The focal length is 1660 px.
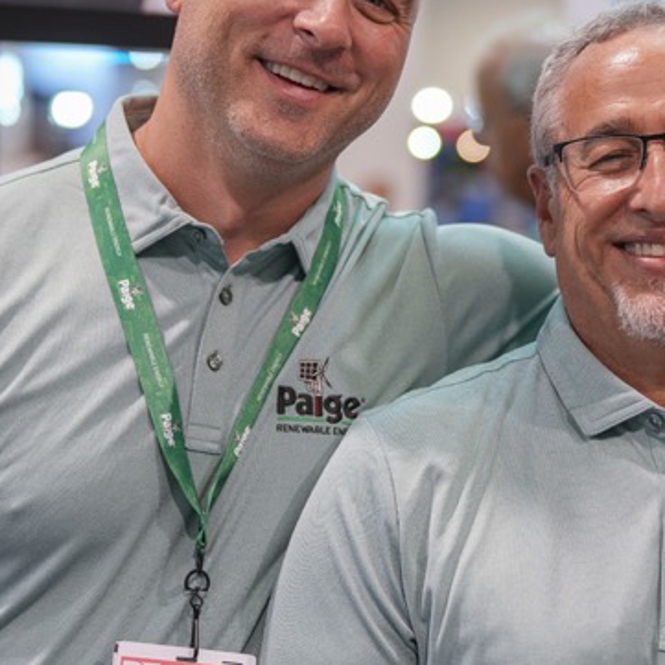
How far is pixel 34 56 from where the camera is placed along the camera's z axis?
356 centimetres

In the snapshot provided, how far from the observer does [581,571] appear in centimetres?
184

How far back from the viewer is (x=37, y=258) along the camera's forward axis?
2.00m

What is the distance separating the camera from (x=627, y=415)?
1916 mm

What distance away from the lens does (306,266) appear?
2069 millimetres

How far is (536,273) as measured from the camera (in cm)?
229

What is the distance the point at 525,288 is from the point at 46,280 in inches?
26.2

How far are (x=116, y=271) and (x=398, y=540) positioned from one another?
1.55 ft

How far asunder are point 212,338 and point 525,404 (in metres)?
0.38

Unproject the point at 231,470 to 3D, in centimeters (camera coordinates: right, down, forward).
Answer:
(-12, 16, 196)

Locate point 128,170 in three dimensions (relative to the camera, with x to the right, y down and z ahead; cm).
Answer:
(-25, -20, 207)

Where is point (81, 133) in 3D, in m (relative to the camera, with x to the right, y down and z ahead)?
(-0.76, -0.60, 5.08)

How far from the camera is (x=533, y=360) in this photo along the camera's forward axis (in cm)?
203

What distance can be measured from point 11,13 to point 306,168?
58cm

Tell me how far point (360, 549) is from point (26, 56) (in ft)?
6.58

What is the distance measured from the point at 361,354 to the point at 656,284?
0.38 m

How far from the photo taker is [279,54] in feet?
6.45

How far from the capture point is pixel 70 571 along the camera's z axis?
1936mm
